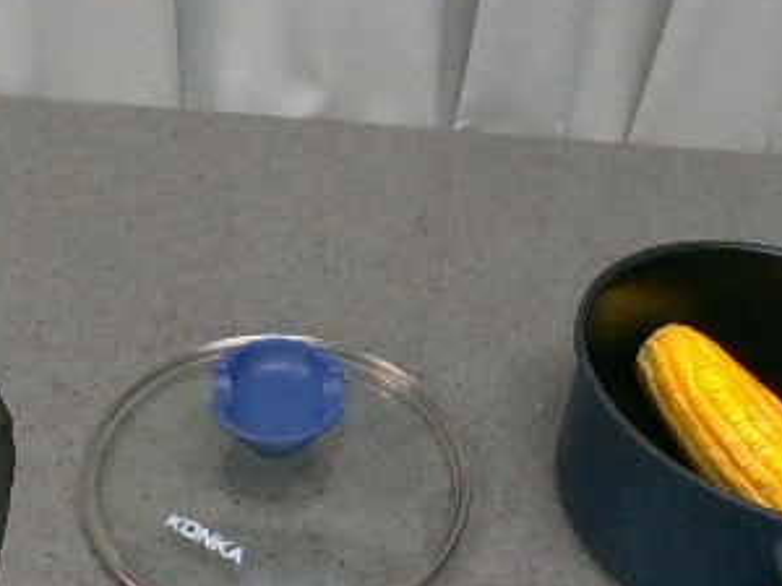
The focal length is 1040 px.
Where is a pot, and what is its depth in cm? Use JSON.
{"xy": [752, 579], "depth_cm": 37.7}
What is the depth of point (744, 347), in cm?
50.4
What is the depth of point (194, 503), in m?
0.446
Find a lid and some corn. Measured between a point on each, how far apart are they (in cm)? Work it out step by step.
Lid: pixel (277, 490), depth ≈ 45.5 cm
Corn: pixel (746, 444), depth ≈ 41.2 cm
Offset across the image ≈ 19.1 cm
Depth offset = 45.5 − 41.2 = 4.3 cm
Distance = √(offset across the image² + depth offset²) = √(19.1² + 4.3²) = 19.6 cm
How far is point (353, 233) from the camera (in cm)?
63.0
